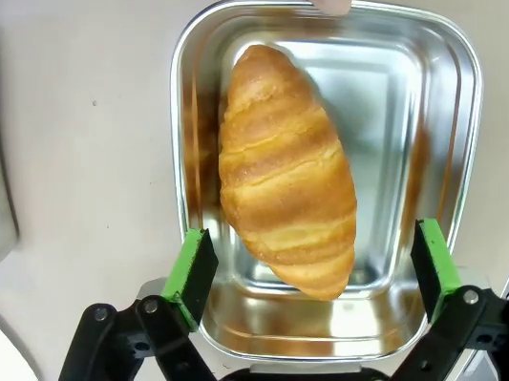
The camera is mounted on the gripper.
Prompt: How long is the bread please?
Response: 11.5 centimetres

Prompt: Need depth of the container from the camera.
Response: 14.8 centimetres

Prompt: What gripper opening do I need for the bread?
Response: 6.4 centimetres

